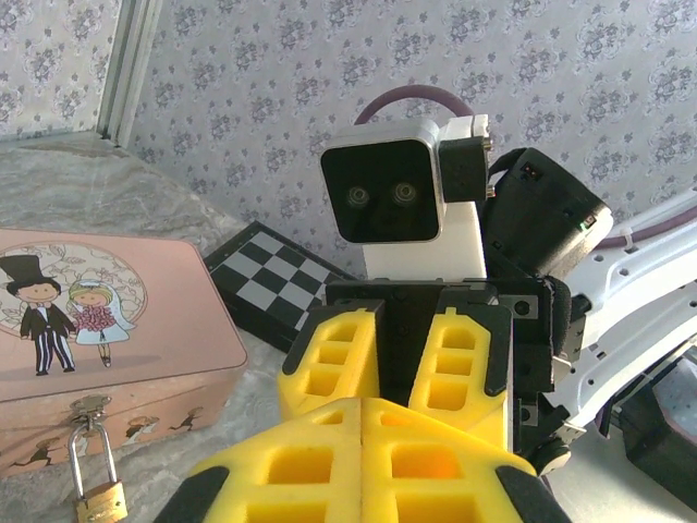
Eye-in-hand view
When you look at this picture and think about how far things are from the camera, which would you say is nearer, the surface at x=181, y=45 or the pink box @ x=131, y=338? pink box @ x=131, y=338
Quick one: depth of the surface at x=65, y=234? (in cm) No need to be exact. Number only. 38
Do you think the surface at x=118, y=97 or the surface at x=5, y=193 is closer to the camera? surface at x=5, y=193
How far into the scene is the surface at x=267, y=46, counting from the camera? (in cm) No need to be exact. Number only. 68
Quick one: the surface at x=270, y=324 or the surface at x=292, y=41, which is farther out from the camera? surface at x=292, y=41
